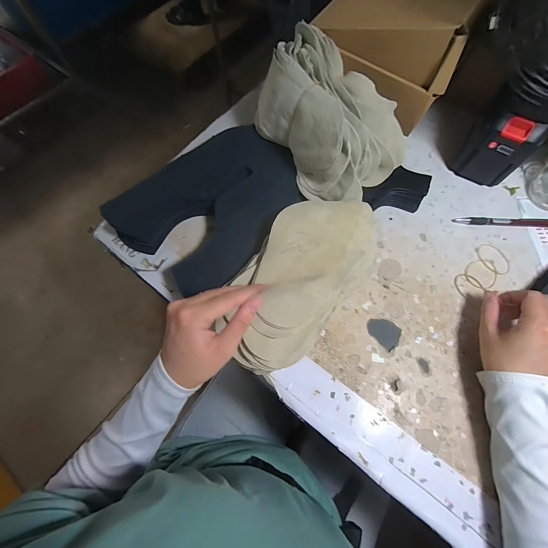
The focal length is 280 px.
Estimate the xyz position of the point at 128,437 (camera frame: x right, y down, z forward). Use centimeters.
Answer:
(-13.4, 15.1, 25.9)

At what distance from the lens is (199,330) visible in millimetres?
241

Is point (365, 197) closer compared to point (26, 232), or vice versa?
point (365, 197)

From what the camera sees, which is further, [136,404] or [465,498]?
[465,498]

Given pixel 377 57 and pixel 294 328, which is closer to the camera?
pixel 294 328

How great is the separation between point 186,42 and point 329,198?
81.72 inches

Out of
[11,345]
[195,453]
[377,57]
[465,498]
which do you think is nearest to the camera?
[465,498]

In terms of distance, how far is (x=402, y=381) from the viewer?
33.5 centimetres

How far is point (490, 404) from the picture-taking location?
304 millimetres

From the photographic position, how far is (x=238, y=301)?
10.01 inches

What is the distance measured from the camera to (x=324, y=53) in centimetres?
34.2

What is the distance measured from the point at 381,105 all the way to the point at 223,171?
230 millimetres

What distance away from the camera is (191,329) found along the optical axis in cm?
23.8

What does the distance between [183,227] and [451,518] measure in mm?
474

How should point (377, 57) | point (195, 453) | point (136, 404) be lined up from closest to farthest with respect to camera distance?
point (136, 404) < point (377, 57) < point (195, 453)

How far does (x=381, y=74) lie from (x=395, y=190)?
15.7 cm

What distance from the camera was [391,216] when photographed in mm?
425

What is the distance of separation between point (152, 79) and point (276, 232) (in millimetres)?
2066

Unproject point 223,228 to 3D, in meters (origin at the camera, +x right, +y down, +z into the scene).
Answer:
(-0.069, -0.062, 0.384)

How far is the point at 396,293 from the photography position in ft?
1.235

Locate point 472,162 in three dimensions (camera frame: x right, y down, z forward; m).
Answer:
(0.294, -0.165, 0.416)

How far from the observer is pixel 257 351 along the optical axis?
0.305m

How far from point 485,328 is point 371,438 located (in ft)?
0.594
